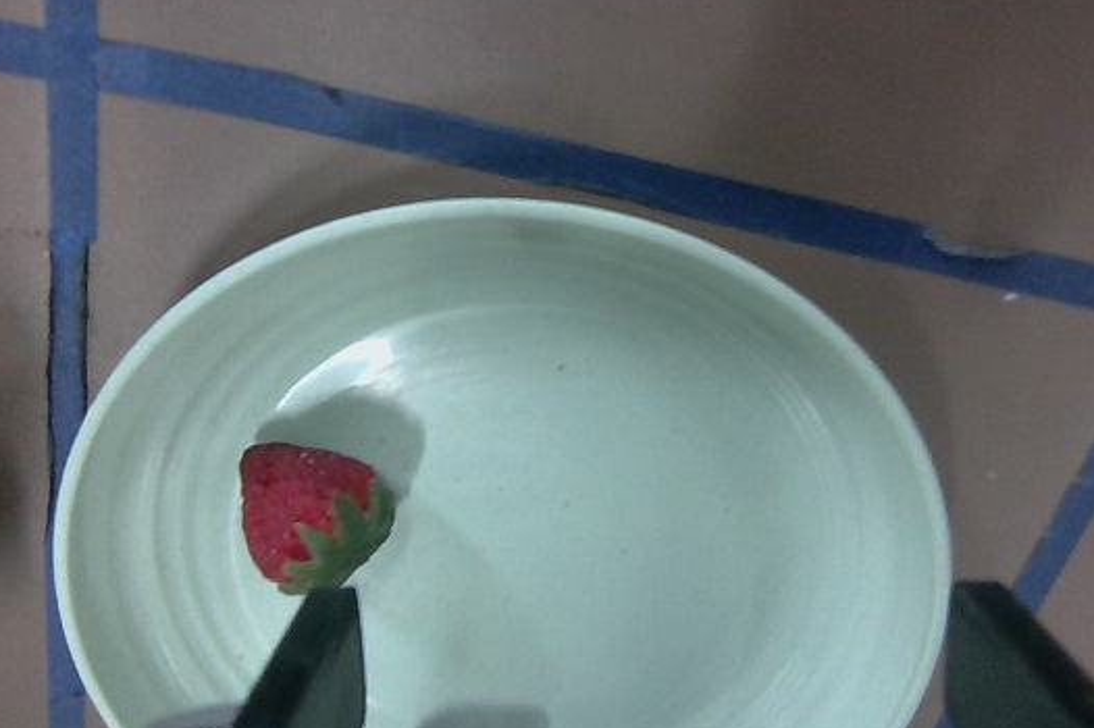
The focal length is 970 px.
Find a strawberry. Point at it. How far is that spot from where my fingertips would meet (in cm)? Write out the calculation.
Where the fingertips would meet: at (652, 607), depth ≈ 15.9 cm
Strawberry: at (319, 508), depth ≈ 19.9 cm
Ahead = object depth − fingertip depth = 19.9 − 15.9 = 4.0 cm
Right of the fingertips ≈ -6.5 cm
Down from the fingertips ≈ -1.1 cm
Straight-line distance = √(ahead² + right² + down²) = √(4.0² + (-6.5)² + (-1.1)²) = 7.7 cm
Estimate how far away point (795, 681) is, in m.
0.24
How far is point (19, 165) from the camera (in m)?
0.20
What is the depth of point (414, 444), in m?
0.22
